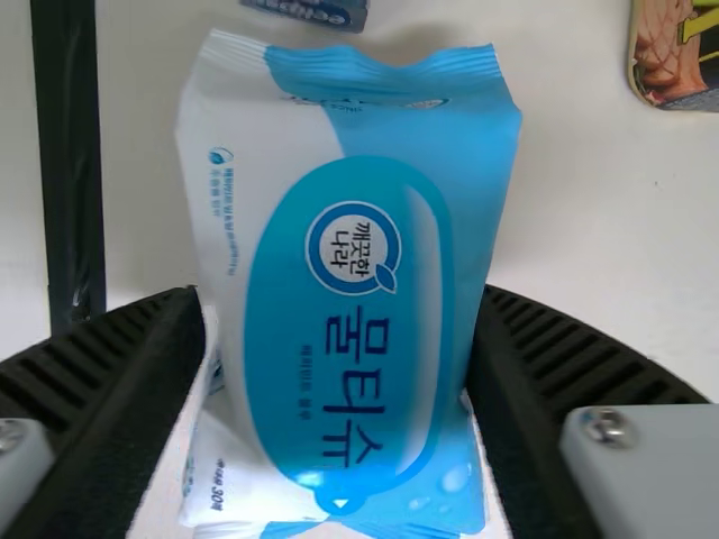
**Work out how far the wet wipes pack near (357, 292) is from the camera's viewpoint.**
0.087 meters

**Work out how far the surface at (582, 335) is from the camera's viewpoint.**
0.088 meters

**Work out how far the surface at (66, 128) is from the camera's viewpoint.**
0.138 meters

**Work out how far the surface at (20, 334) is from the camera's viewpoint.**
0.146 meters

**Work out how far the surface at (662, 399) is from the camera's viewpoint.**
0.072 meters

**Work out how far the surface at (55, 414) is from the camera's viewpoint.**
0.070 meters

